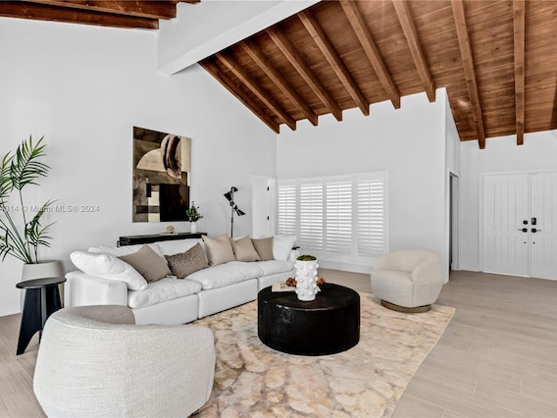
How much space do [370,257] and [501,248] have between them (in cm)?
269

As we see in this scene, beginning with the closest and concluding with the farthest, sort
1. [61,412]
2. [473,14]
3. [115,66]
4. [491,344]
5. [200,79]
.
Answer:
[61,412], [491,344], [473,14], [115,66], [200,79]

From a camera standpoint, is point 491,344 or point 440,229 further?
point 440,229

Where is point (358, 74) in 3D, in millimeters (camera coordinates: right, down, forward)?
(1379, -2317, 5388)

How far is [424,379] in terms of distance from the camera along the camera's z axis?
7.61 feet

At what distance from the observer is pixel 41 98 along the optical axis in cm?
407

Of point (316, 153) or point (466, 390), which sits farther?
point (316, 153)

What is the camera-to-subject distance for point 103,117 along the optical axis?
4618mm

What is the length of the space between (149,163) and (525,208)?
6939 millimetres

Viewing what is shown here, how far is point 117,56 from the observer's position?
4755mm

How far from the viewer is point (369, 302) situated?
13.7ft

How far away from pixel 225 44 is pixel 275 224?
4.27 metres

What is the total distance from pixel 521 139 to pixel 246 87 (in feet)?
17.9

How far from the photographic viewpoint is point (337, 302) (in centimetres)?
284

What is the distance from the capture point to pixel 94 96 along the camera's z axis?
14.8 ft

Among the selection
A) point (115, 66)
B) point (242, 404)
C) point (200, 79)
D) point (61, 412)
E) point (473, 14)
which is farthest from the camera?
point (200, 79)

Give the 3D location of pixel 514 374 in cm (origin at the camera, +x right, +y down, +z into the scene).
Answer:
(182, 128, 239)

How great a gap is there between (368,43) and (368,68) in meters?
0.87

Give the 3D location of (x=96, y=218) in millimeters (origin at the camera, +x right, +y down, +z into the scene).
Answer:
(-2572, 132, 4553)

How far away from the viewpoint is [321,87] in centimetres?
578

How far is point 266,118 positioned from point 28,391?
20.4 feet

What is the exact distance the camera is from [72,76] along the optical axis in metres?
4.32

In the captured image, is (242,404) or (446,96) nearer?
(242,404)
